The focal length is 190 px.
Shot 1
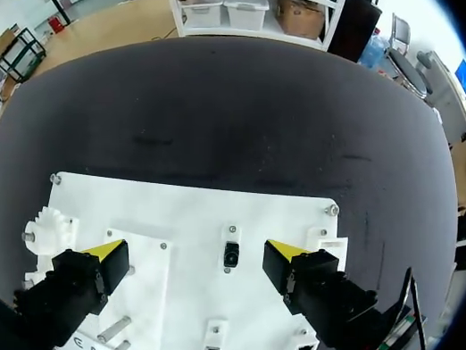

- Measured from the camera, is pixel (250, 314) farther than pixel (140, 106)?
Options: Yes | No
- No
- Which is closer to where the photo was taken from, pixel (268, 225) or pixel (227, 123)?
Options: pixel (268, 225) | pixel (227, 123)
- pixel (268, 225)
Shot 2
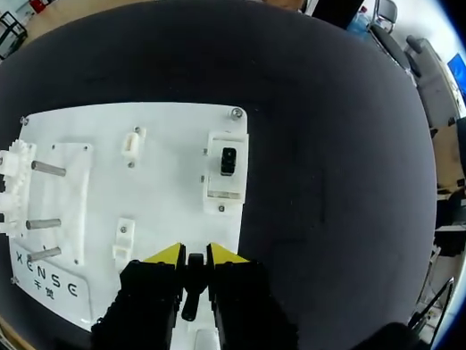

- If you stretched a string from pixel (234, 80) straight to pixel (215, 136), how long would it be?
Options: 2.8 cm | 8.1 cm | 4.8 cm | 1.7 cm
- 8.1 cm
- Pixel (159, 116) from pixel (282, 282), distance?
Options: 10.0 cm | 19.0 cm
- 19.0 cm
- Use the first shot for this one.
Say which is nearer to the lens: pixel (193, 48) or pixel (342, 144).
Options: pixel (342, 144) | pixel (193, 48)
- pixel (342, 144)
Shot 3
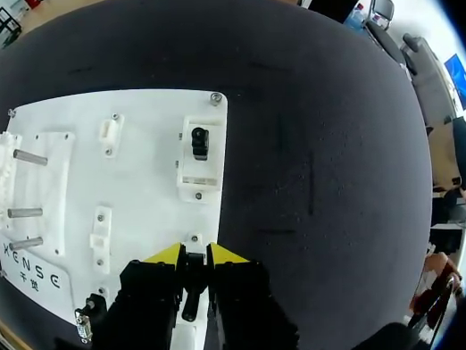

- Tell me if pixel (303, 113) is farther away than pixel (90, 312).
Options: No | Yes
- Yes
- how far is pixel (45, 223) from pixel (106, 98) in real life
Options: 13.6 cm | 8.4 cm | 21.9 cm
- 13.6 cm
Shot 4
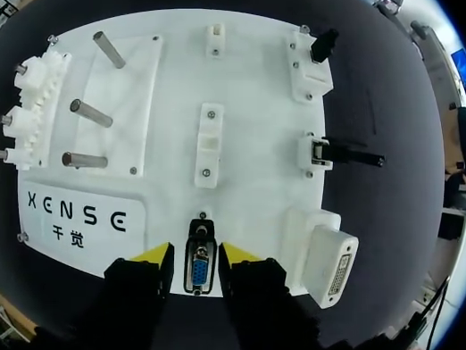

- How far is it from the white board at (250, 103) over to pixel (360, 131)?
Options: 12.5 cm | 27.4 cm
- 12.5 cm
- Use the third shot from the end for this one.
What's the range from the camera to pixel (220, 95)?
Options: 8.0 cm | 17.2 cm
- 17.2 cm
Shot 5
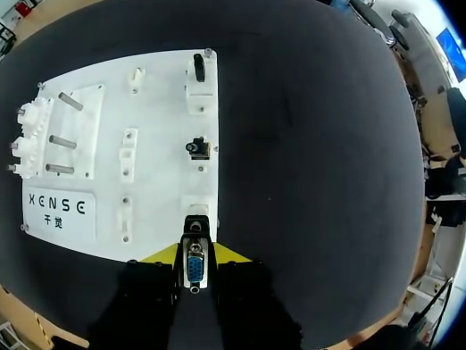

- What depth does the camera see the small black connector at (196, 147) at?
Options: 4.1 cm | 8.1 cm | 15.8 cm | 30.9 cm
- 15.8 cm
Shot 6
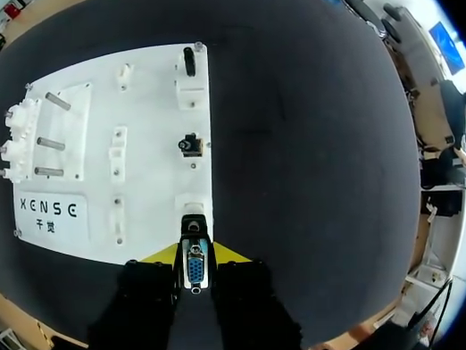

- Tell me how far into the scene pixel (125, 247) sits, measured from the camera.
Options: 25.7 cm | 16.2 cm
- 16.2 cm
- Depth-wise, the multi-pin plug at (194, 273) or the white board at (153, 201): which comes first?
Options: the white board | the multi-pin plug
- the multi-pin plug
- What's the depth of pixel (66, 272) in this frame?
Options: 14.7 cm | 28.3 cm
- 14.7 cm
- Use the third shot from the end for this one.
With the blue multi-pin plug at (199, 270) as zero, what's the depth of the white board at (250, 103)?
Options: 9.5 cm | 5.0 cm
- 5.0 cm
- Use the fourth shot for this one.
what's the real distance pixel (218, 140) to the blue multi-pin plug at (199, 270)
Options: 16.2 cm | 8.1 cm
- 8.1 cm
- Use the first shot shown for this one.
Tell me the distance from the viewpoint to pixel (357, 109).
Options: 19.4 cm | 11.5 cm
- 19.4 cm
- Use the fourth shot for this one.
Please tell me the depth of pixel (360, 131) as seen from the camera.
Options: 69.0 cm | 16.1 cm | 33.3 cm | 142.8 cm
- 16.1 cm
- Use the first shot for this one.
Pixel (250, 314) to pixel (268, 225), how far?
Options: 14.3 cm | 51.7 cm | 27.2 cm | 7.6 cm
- 7.6 cm
